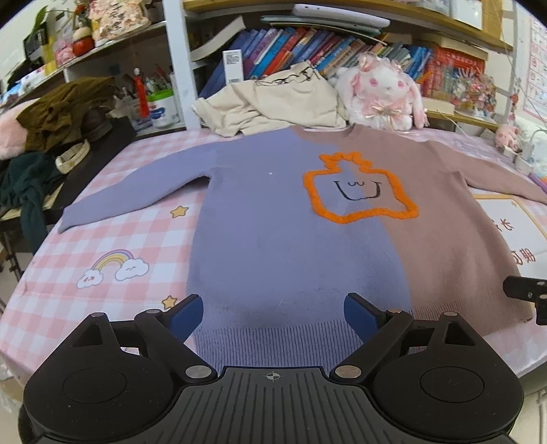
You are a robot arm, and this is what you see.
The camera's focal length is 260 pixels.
Quick one: depth of the point at (x=277, y=333)? [inches] -> 7.3 inches.
Say the depth of the point at (x=377, y=81). [inches] -> 17.2 inches.
Do you think the point at (x=298, y=234) or the point at (x=427, y=183) is closer to the camera? -> The point at (x=298, y=234).
depth from camera for the point at (x=162, y=355)
[inches] -> 2.6 inches.
Could you tell me how far apart the point at (x=377, y=81) and the point at (x=429, y=144) really are? [inches] -> 6.8 inches.
Could you tell me how far apart the point at (x=162, y=355) and the point at (x=277, y=333) really are? [inches] -> 5.2 inches.
